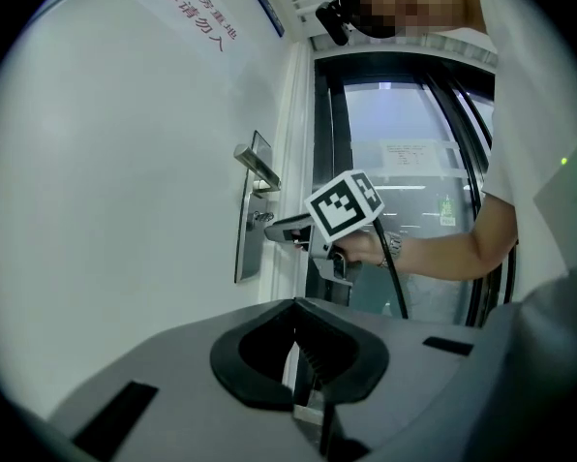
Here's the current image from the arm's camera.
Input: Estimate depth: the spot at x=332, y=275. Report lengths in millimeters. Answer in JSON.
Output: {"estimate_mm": 224}
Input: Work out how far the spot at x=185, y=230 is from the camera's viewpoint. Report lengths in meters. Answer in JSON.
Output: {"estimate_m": 0.175}
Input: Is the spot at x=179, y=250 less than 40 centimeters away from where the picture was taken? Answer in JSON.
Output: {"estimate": true}
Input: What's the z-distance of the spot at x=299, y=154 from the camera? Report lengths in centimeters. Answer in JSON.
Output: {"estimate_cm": 42.7}
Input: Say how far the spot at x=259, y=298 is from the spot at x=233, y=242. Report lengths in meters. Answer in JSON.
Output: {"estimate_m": 0.162}
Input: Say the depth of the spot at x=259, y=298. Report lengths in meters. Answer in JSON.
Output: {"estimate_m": 0.333}
